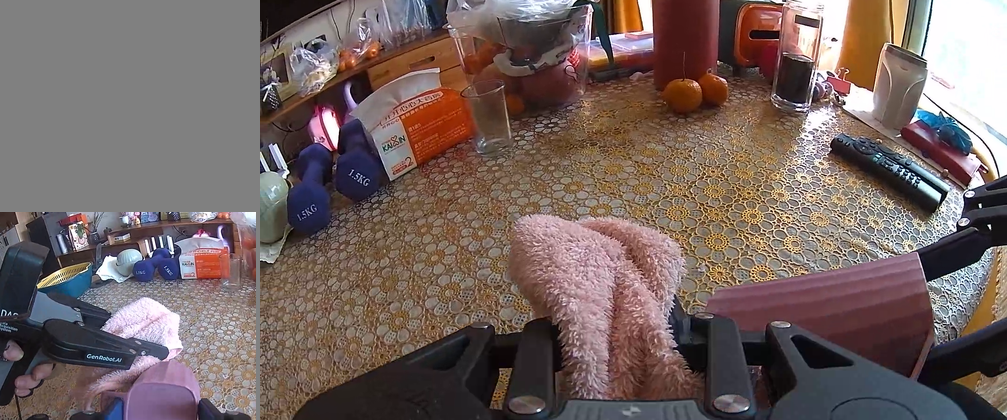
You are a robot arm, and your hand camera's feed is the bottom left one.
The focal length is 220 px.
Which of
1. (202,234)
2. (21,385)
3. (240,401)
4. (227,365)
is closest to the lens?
(21,385)

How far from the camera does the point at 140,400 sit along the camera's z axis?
0.131 metres

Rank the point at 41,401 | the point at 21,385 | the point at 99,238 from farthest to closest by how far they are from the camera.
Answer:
the point at 99,238 → the point at 41,401 → the point at 21,385

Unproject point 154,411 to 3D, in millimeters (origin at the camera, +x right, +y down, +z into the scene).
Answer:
(15, 59, 129)

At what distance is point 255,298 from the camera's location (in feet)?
1.386

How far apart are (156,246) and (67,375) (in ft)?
6.239

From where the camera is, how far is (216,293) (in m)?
0.479

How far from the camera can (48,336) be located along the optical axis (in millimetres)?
170

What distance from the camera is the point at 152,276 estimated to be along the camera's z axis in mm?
633

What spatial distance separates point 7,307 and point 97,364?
9.1cm

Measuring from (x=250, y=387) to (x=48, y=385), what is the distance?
1.051ft

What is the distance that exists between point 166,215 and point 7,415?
207.9cm

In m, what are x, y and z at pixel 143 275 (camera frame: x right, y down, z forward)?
(0.041, -0.115, 0.626)

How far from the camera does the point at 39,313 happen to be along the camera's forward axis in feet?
0.639

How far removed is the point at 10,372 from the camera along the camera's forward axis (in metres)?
0.200

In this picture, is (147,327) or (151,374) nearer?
(151,374)

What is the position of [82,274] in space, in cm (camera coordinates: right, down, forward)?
(-13.4, -12.2, 63.8)

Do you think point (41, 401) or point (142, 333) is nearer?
point (142, 333)

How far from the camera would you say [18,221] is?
9.129 feet

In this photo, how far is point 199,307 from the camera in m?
0.445

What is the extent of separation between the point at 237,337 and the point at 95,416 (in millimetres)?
308

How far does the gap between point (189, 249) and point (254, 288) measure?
7.94 inches

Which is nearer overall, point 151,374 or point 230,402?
point 151,374
